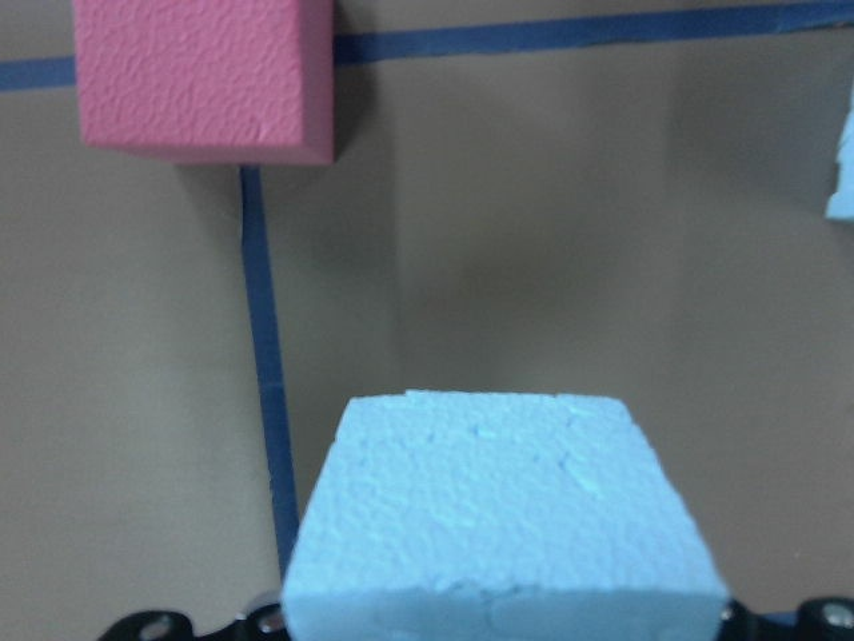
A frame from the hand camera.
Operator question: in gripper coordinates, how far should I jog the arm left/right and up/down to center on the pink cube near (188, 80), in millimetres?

left by 85; up by 127

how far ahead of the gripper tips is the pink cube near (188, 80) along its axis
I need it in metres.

0.037

